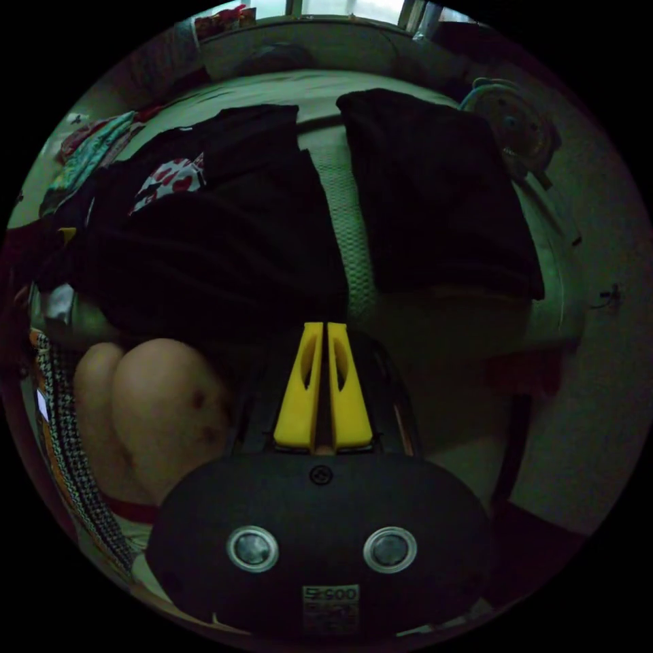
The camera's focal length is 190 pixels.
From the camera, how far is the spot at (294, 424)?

6.4 cm.

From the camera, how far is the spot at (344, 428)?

6.3 cm.

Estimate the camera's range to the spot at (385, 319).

21.4 cm.

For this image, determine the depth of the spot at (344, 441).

5.9 cm.

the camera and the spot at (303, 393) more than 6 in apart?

No.

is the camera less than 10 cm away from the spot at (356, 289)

No.

